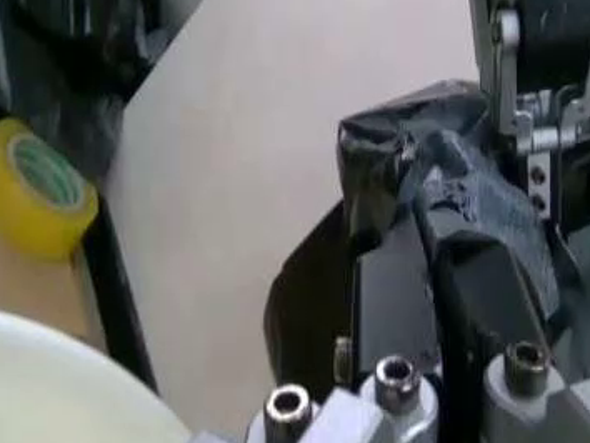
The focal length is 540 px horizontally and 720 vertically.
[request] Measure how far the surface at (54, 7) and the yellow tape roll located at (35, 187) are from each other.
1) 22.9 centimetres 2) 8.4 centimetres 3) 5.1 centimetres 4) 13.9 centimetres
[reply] 1
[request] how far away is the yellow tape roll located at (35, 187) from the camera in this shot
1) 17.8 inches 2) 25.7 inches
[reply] 2
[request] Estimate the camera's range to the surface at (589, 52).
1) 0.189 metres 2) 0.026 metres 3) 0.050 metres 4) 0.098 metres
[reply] 1
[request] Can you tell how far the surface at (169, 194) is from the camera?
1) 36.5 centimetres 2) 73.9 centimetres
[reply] 2
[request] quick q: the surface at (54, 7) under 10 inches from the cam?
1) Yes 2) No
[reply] 2
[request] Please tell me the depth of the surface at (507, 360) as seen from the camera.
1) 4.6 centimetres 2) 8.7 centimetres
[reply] 2
